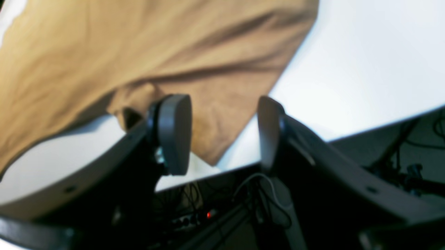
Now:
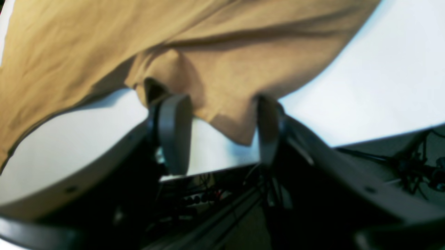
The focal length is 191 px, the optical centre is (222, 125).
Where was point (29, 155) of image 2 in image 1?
[12, 182]
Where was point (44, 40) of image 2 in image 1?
[33, 73]
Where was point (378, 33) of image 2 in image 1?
[301, 69]
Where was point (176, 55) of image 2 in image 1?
[151, 87]
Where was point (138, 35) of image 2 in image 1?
[119, 70]
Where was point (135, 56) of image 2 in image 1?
[116, 87]
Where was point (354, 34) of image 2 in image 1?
[285, 69]
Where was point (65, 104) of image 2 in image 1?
[50, 131]
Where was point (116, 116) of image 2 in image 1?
[98, 140]
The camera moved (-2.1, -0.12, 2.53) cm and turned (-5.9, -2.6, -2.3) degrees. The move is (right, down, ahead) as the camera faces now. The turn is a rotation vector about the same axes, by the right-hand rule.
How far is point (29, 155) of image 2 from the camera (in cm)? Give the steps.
Same point in image 1: (12, 182)
Lens distortion: too large to triangulate
Depth by eye ≈ 26.4 cm
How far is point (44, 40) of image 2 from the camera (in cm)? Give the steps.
Same point in image 1: (33, 73)
Lens distortion: small
With the camera's turn undone = (33, 73) rotated by (5.9, 2.6, 2.3) degrees = (46, 47)
Parallax in y = 47 − 40 = 7 px, too small to triangulate
Depth by eye ≈ 26.3 cm
